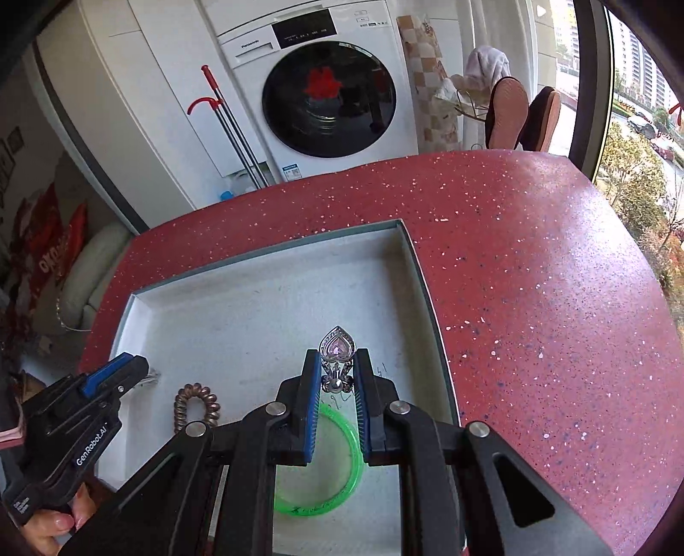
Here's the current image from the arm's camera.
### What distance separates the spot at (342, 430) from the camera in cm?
Somewhere near 14.0 centimeters.

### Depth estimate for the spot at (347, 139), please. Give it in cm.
91.9 centimeters or so.

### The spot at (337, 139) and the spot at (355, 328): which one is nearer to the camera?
Going with the spot at (355, 328).

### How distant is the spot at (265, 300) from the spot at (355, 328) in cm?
Around 8.1 centimeters, point to point.

